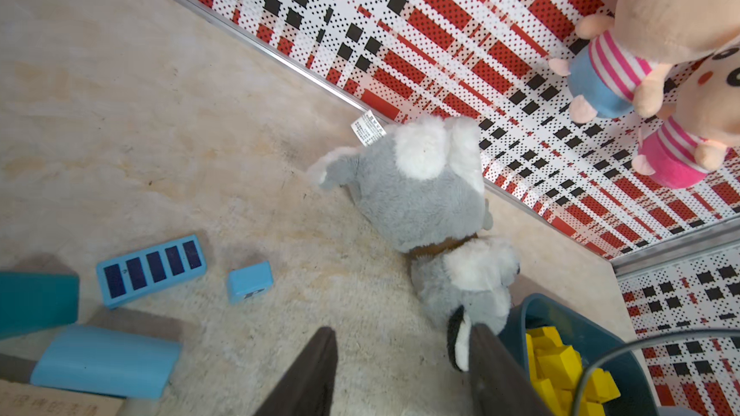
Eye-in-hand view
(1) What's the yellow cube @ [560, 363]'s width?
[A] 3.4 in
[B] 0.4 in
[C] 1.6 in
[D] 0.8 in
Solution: C
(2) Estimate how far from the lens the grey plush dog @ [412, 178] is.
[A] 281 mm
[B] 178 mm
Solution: A
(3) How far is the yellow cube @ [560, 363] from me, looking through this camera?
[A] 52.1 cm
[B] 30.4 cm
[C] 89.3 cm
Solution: B
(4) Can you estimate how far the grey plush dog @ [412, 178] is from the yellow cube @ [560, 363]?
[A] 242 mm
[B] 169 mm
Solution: A
